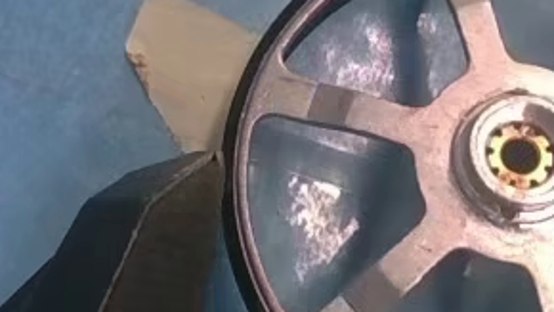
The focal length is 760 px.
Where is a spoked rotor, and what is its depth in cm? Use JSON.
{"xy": [512, 219], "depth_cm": 10.7}
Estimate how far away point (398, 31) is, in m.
0.139
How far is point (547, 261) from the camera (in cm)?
10.6
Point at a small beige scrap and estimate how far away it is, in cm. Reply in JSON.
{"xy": [190, 58], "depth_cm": 13.3}
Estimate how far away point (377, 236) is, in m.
0.129
